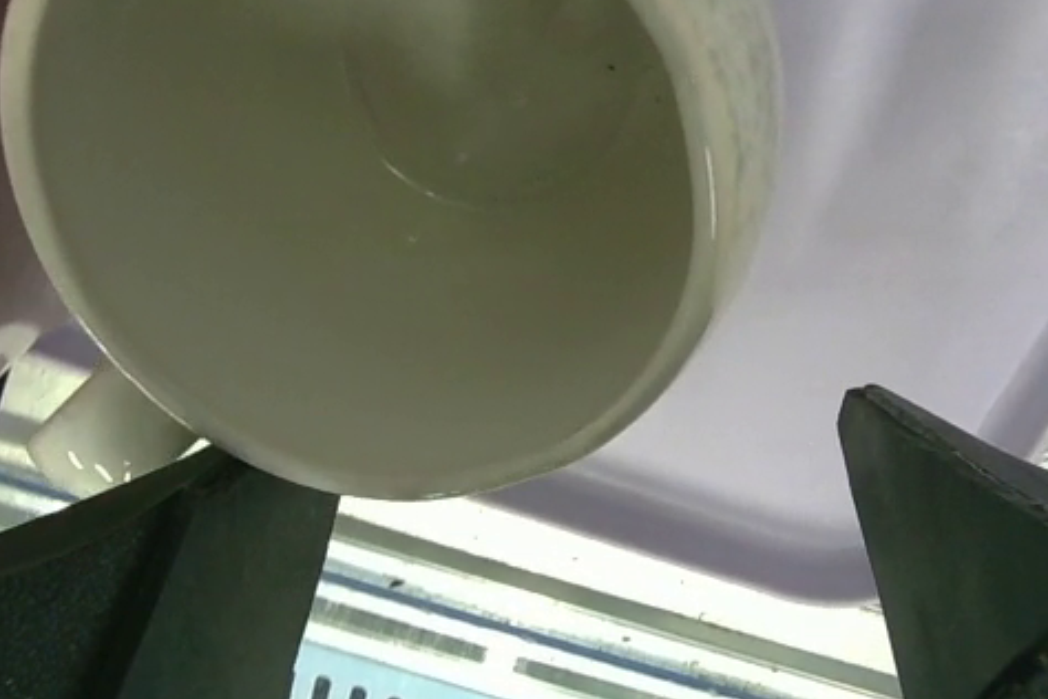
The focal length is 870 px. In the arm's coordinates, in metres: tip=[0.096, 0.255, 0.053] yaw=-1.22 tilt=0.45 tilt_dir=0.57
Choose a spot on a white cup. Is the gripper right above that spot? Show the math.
White cup: pixel (388, 87)
Spot straight below the gripper: (620, 301)
Offset right in the picture ≈ -0.039 m
Offset up in the picture ≈ 0.050 m
Picture right, in the arm's axes = (cos(yaw), sin(yaw)) = (cos(-1.22), sin(-1.22)) = (0.344, -0.939)
Picture up, in the arm's axes = (-sin(yaw), cos(yaw)) = (0.939, 0.344)
Move = offset right * picture right + offset up * picture up = -0.039 * (0.344, -0.939) + 0.050 * (0.939, 0.344) = (0.034, 0.054) m
New position = tip + move = (0.096, 0.255) + (0.034, 0.054) = (0.130, 0.309) m
Distance to move = sqrt(0.034^2 + 0.054^2) = 0.064 m
Lined up (within 0.02 m)? 0.064 >= 0.02, so no
